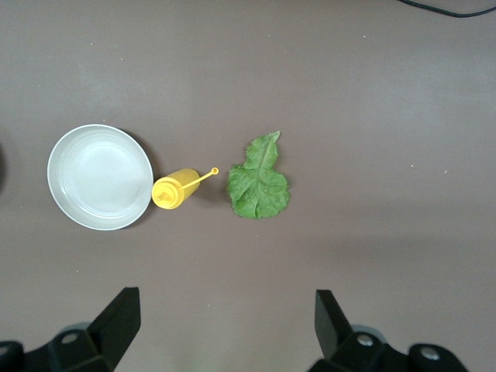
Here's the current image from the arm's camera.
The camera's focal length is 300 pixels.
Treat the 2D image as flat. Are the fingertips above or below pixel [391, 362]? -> In the 2D image, the fingertips are above pixel [391, 362].
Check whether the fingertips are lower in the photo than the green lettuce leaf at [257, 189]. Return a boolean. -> True.
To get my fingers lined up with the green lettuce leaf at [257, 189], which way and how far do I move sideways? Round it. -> My estimate is 3 cm right.
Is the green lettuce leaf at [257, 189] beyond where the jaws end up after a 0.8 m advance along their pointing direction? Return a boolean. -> false
